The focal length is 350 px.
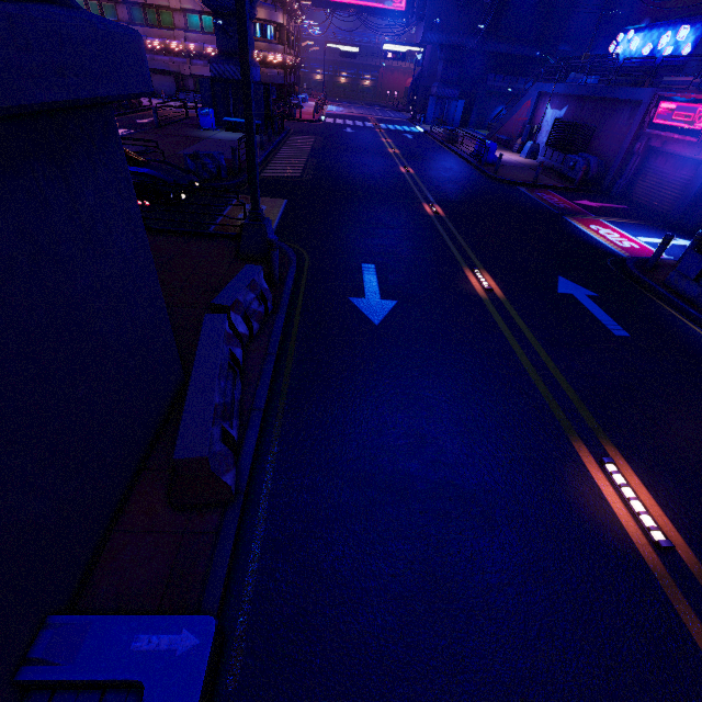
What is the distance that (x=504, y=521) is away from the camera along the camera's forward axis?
4188 millimetres

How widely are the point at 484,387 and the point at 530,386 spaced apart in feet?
2.87

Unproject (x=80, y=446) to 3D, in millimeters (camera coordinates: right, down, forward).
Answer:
(-2337, 829, 3033)

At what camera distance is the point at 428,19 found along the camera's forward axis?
35438mm

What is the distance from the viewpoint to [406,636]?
3.23 metres

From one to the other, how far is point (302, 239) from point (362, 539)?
8674 millimetres

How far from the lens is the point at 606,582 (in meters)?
3.76

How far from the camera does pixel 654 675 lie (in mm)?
3184

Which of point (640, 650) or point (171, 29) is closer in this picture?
point (640, 650)

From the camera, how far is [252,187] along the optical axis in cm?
800

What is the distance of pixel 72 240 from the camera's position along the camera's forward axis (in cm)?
280

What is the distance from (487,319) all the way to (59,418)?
24.5 feet

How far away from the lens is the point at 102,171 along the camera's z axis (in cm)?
310

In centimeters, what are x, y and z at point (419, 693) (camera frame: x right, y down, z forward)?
(57, 287, 294)

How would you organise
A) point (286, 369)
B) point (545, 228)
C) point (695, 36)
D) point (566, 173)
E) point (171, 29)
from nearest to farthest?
point (286, 369), point (545, 228), point (566, 173), point (695, 36), point (171, 29)

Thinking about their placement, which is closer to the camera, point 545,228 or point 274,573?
point 274,573

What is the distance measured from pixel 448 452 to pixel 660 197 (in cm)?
2080

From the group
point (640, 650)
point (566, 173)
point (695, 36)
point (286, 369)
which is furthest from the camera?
point (695, 36)

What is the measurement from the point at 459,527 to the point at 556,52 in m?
51.9

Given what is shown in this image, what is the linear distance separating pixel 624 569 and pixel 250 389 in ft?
16.6

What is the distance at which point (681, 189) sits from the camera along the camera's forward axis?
1638cm

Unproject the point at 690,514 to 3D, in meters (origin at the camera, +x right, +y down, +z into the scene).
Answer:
(4.34, 2.10, 4.49)

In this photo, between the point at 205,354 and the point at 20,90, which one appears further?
the point at 205,354
